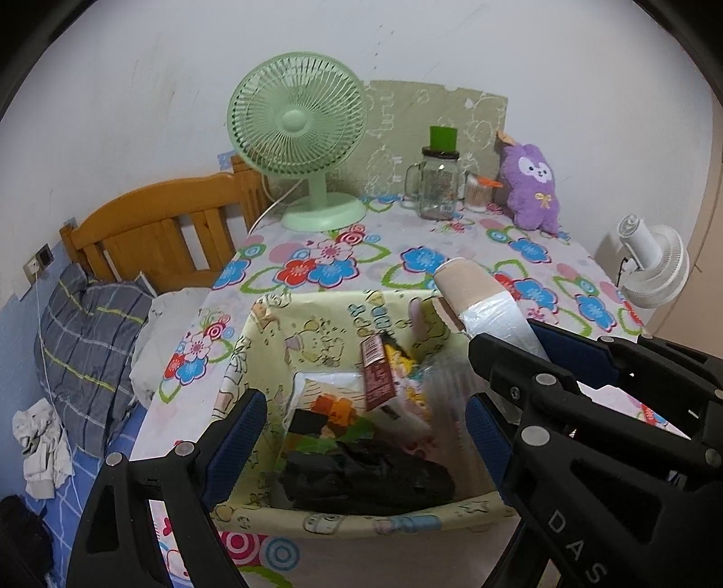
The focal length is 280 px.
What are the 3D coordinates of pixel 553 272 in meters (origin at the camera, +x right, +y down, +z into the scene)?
(0.319, -0.075, 0.388)

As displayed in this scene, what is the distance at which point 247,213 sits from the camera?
23.66 inches

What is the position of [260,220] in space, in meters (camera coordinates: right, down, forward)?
(-0.223, -0.206, 0.546)

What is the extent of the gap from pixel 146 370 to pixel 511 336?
0.526 meters

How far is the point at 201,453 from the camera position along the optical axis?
0.069 metres

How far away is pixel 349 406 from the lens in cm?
18.2

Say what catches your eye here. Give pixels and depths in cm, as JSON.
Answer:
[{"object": "yellow cartoon-print fabric bin", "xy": [253, 344], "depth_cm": 17.7}, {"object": "dark red wrapper", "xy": [377, 371], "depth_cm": 17.5}, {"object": "green desk fan", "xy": [298, 136], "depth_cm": 33.0}]

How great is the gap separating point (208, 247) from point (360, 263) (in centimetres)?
52.5

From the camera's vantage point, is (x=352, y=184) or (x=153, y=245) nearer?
(x=352, y=184)

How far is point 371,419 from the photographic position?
6.22 inches

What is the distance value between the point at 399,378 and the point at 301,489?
3.46 inches

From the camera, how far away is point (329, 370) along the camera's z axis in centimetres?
24.4

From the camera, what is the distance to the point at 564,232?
51.0 centimetres

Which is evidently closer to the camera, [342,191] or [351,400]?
[351,400]

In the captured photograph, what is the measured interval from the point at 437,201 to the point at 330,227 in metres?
0.207

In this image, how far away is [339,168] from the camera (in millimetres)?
576

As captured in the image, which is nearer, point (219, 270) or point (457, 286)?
point (457, 286)

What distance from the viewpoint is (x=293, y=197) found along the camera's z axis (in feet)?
2.012
